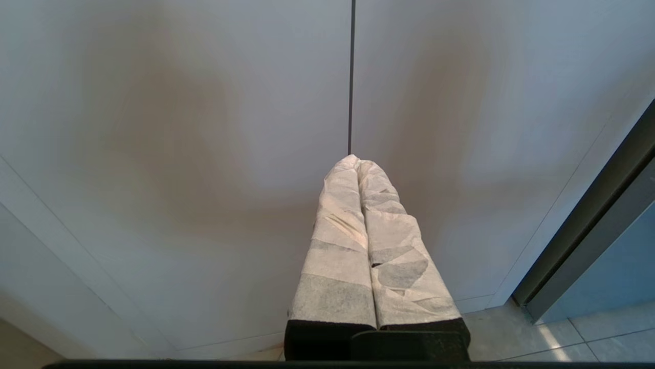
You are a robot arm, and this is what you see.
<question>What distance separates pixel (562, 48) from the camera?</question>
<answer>45.6 cm</answer>
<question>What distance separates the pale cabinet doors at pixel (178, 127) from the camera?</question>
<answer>43.9 cm</answer>
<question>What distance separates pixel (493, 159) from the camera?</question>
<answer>58.6 cm</answer>
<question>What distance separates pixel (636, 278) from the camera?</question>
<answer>88.1 cm</answer>
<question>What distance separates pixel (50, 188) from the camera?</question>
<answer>47.4 cm</answer>
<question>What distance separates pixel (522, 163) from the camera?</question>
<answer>60.5 cm</answer>
